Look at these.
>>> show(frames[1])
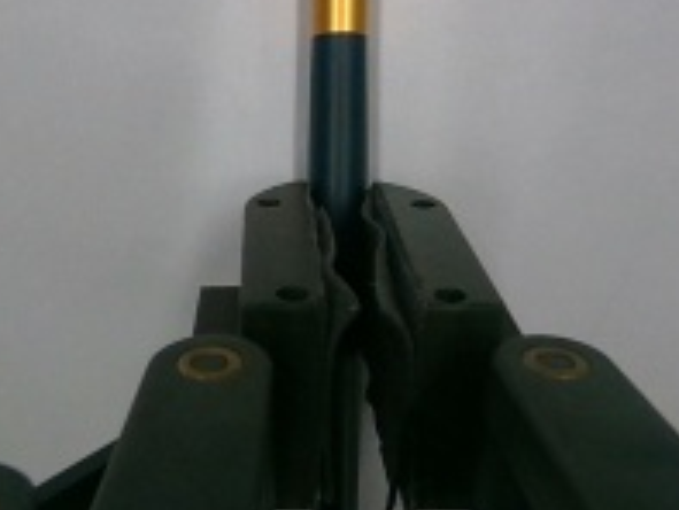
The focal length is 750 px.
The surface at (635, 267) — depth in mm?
I'd say 115 mm.
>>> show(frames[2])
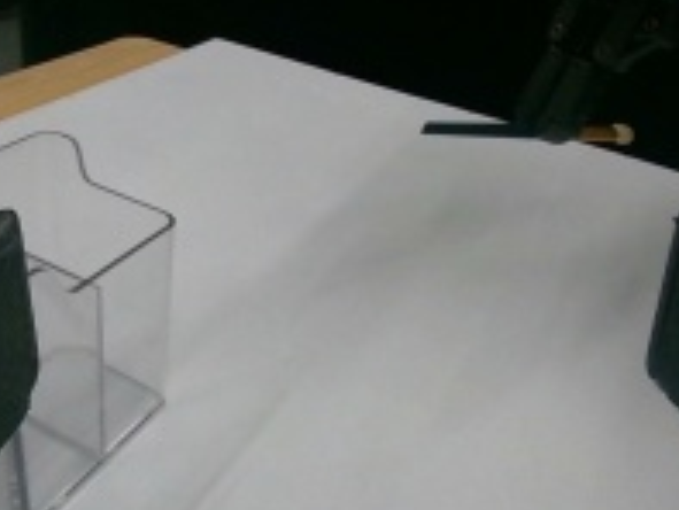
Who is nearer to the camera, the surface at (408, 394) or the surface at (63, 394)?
The surface at (63, 394), I think.
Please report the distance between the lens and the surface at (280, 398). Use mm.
Estimated at 316 mm.
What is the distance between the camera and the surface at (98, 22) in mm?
About 1480 mm from the camera.
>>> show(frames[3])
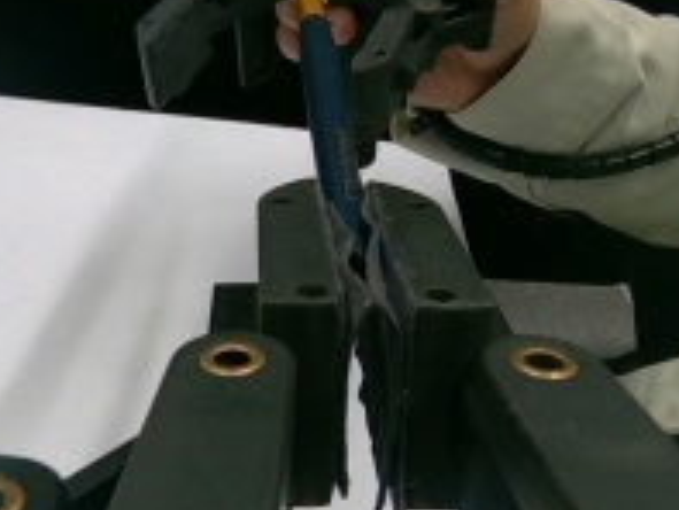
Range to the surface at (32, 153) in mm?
The depth is 499 mm.
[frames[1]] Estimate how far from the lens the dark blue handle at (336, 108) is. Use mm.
Somewhere near 103 mm.
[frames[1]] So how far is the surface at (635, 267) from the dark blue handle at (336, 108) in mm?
Somewhere around 51 mm.
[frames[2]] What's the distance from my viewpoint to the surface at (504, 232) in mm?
The surface at (504, 232) sits about 473 mm away.
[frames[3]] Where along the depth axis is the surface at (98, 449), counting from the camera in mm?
About 274 mm from the camera.
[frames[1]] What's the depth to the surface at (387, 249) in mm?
About 93 mm from the camera.
